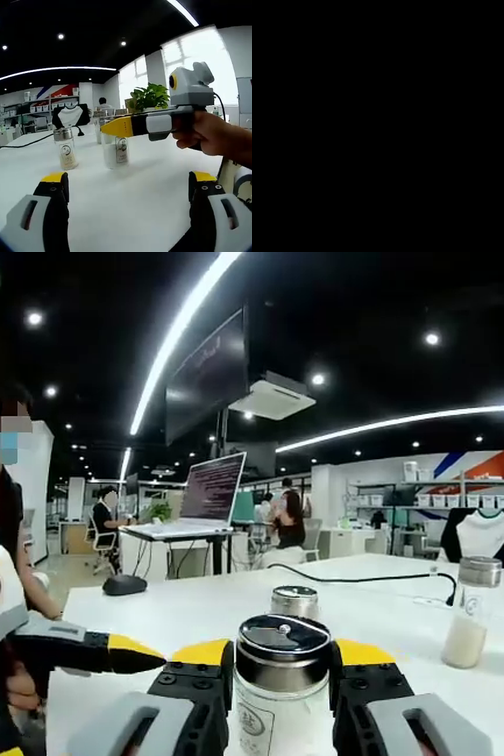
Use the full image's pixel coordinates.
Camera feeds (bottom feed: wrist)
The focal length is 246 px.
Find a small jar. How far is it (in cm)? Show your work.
Position in the image: (294, 601)
Endpoints: (270, 597), (317, 604)
Span in the image = √((317 − 270)² + (604 − 597)²) = 48 px
True span ≈ 4.2 cm
Depth = focal length × true span / span in the image = 246 × 4.2 / 48 = 21.5 cm
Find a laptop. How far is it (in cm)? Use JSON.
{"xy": [209, 491], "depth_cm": 80.3}
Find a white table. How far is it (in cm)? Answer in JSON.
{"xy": [401, 601], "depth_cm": 43.7}
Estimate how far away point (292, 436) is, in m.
5.00
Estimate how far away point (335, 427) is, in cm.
444.8
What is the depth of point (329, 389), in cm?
314.7
